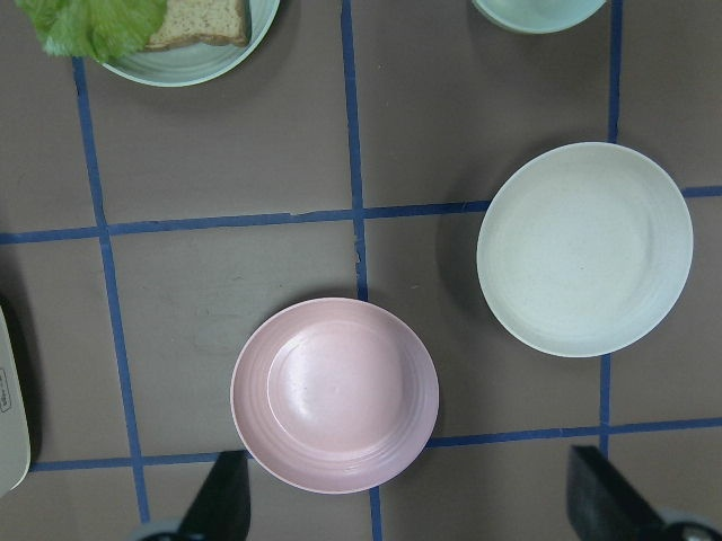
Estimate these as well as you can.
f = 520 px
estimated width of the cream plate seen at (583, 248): 20.4 cm
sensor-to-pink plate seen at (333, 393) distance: 52.9 cm
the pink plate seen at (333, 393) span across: 20.7 cm
